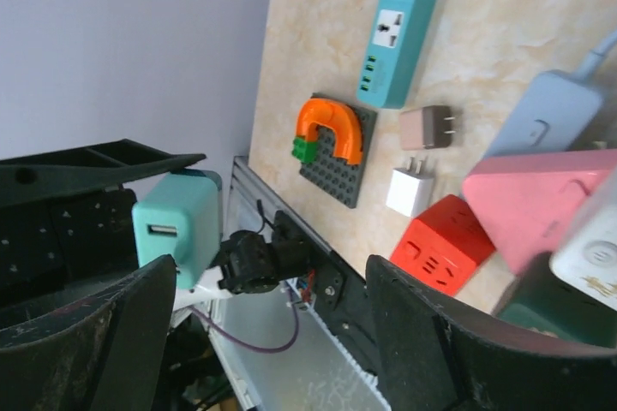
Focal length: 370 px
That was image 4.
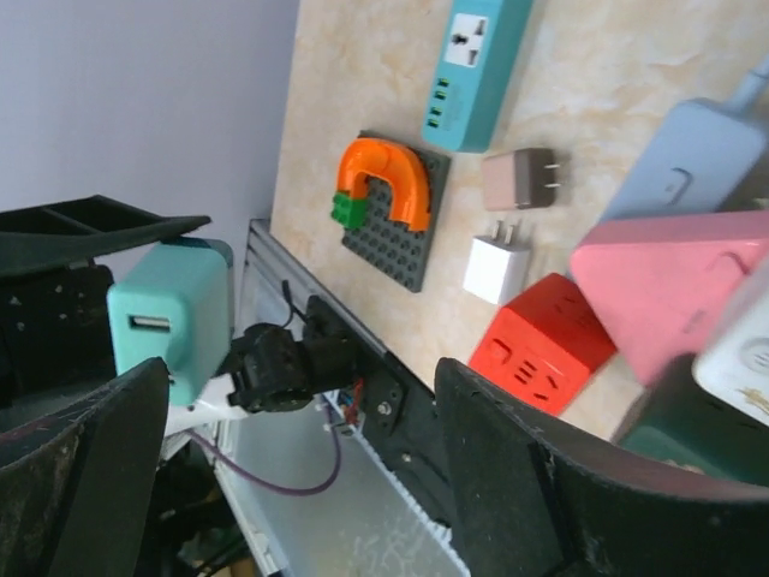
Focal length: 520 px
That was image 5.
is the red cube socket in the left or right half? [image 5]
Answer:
right
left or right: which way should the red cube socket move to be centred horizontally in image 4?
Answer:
left
